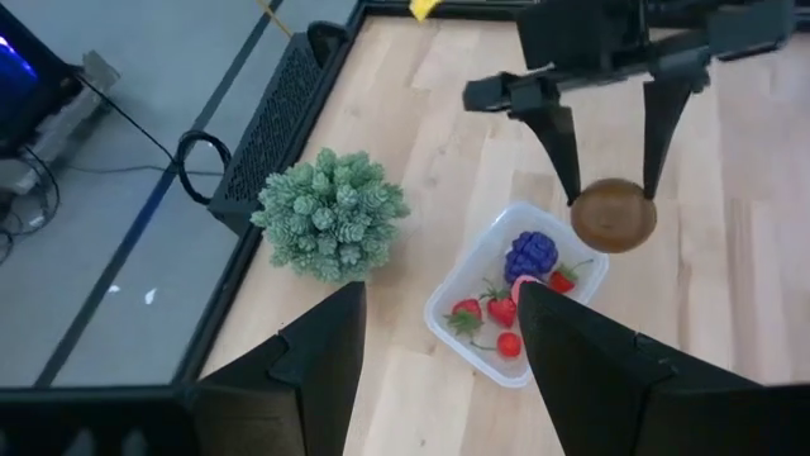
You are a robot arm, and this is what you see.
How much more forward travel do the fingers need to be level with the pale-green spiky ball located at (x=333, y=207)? 0.288 meters
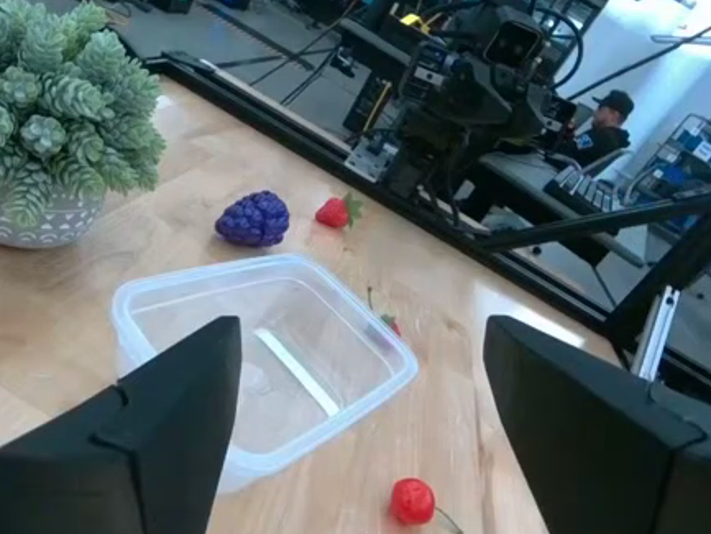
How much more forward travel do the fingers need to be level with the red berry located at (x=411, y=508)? 0.131 meters
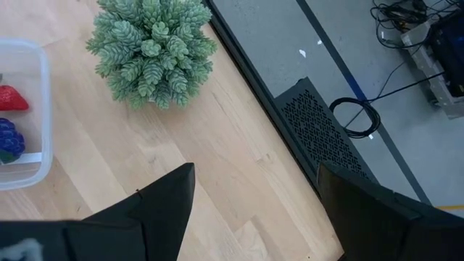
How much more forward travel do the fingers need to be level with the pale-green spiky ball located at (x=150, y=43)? 0.160 meters
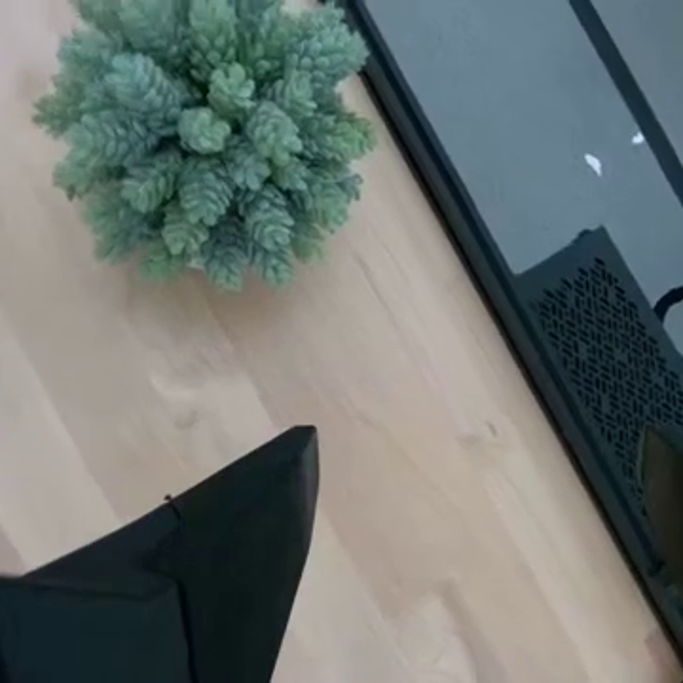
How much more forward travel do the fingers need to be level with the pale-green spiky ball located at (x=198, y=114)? 0.159 meters
